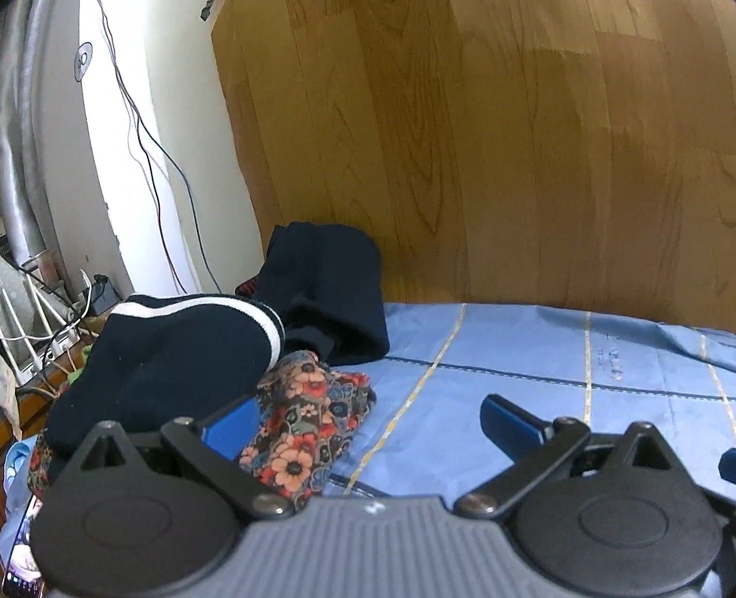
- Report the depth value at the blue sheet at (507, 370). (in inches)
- Somewhere near 13.1 in.
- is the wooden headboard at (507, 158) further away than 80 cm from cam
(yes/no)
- no
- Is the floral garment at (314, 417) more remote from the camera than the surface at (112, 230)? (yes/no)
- no
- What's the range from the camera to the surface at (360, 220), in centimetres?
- Somewhere near 47.8 cm.
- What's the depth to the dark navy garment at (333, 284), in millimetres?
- About 400 mm.
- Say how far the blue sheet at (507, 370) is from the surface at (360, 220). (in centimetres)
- approx 27.3 cm
